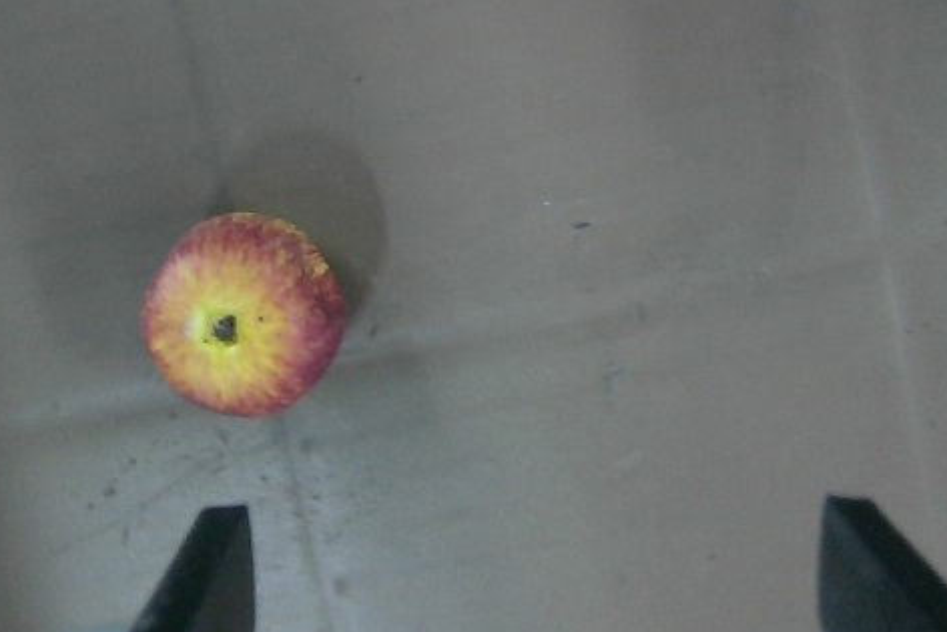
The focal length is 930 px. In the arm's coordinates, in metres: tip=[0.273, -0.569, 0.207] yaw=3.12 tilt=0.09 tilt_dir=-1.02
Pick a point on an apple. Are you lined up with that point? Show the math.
Apple: pixel (245, 307)
Where the gripper would land: (521, 330)
Gap right in the picture ≈ -0.089 m
Gap up in the picture ≈ 0.019 m
Picture right, in the arm's axes = (cos(yaw), sin(yaw)) = (cos(3.12), sin(3.12)) = (-1.000, 0.022)
Picture up, in the arm's axes = (-sin(yaw), cos(yaw)) = (-0.022, -1.000)
Move = gap right × picture right + gap up × picture up = -0.089 × (-1.000, 0.022) + 0.019 × (-0.022, -1.000) = (0.089, -0.021) m
New position = tip + move = (0.273, -0.569) + (0.089, -0.021) = (0.362, -0.590) m
Distance to move = √(0.089² + (-0.021)²) = 0.091 m
Lined up (within 0.02 m)? 0.091 ≥ 0.02, so no
